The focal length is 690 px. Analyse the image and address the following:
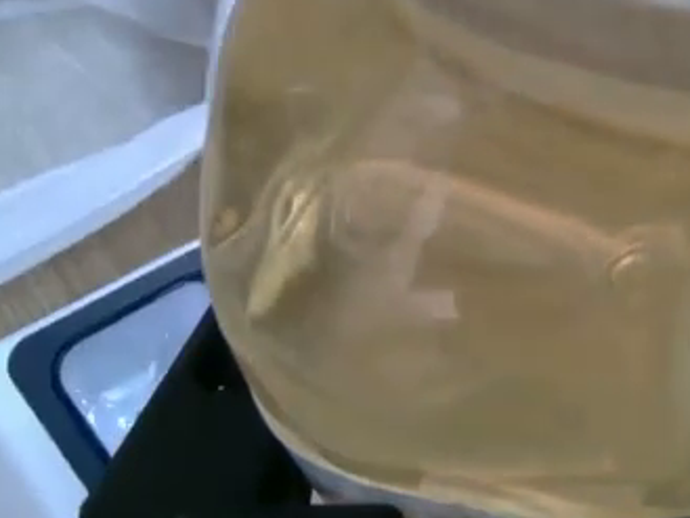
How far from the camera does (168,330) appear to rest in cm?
28.6

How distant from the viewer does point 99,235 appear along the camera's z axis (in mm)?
338

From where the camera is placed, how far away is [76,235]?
1.064ft

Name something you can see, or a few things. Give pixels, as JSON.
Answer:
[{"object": "scanner", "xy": [97, 393]}, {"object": "bottle", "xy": [623, 235]}]

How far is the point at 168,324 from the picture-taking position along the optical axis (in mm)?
288
